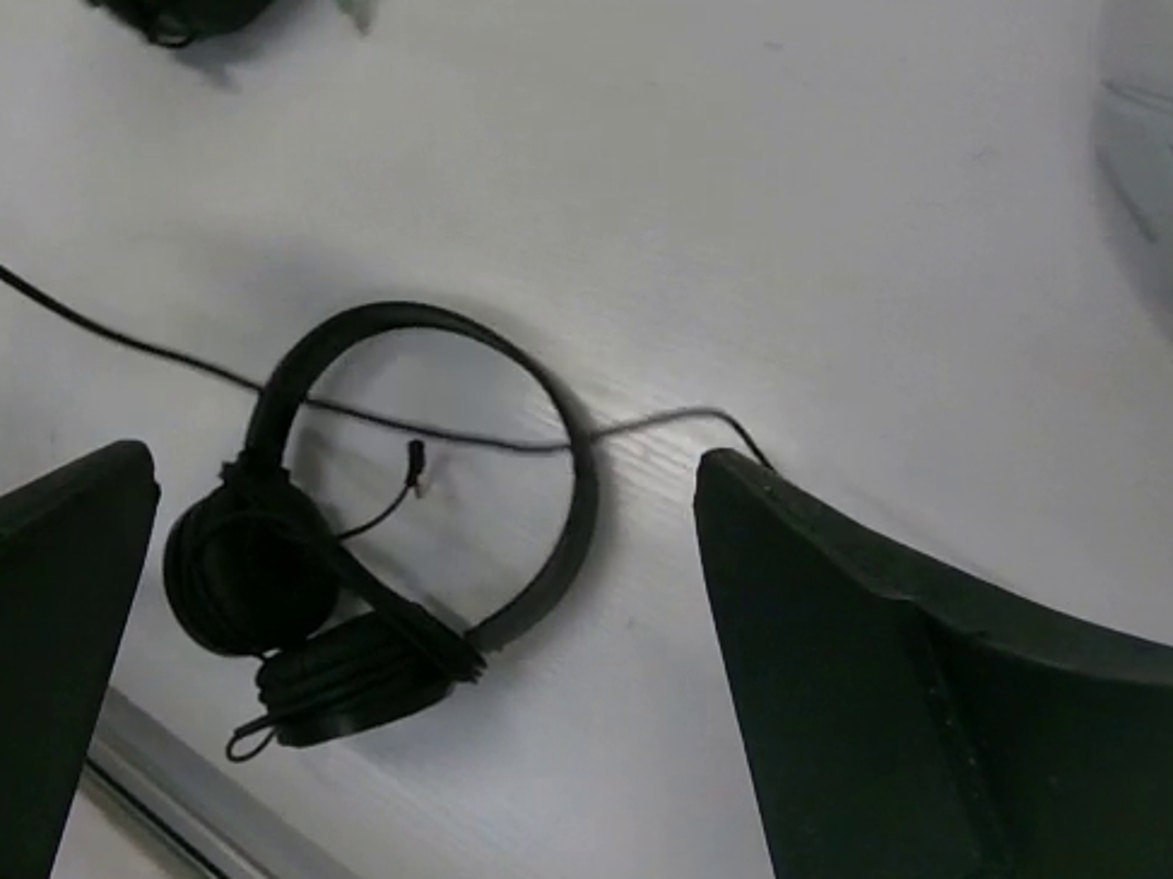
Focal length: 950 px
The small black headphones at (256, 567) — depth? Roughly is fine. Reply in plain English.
The small black headphones at (256, 567) sits 14 inches from the camera.
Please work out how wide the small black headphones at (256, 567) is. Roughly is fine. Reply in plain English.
Side to side, the width of the small black headphones at (256, 567) is about 7 inches.
